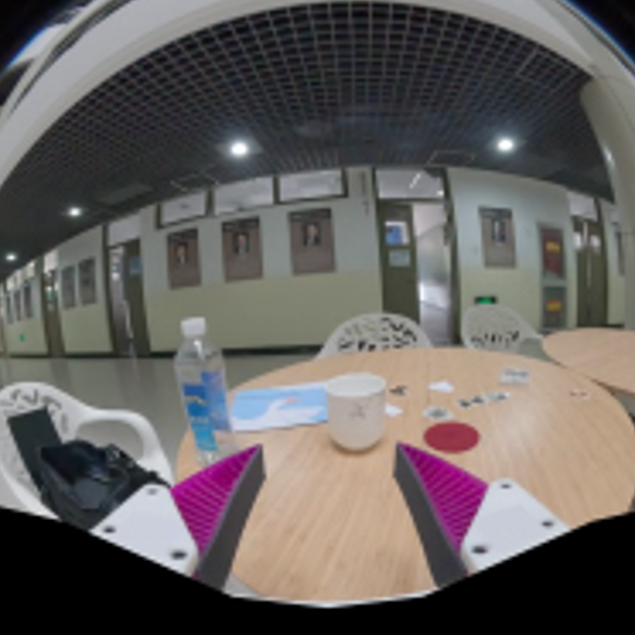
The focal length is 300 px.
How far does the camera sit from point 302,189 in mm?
4003

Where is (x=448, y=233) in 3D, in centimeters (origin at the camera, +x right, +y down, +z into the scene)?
(190.8, -125.5, 397.2)

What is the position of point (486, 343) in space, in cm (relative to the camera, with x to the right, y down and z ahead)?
(102.9, 14.3, 161.4)

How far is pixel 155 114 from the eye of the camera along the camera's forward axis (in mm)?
1717

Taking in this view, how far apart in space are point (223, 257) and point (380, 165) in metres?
2.627

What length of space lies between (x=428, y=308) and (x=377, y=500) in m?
4.215

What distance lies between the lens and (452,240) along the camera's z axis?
3.951 metres

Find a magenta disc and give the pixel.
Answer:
(452, 438)

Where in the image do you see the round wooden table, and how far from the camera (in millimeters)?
[339,503], 292 millimeters

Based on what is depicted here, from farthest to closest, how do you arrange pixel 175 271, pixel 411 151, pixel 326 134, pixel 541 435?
pixel 175 271
pixel 411 151
pixel 326 134
pixel 541 435

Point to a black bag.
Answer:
(76,472)

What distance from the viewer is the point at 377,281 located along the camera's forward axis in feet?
13.388

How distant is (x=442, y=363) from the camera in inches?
30.80

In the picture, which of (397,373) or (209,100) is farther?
(209,100)

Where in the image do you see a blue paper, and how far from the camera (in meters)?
(281, 404), 0.602 meters

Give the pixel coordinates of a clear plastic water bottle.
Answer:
(203,387)

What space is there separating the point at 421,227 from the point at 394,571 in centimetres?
440.0

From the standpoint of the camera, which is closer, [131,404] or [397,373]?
[397,373]

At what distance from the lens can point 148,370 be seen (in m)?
4.037

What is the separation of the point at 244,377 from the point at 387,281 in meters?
2.348

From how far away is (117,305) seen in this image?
458.6 cm

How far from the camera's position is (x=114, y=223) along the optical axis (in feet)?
14.212

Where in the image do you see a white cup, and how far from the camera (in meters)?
(360, 411), 0.381 meters
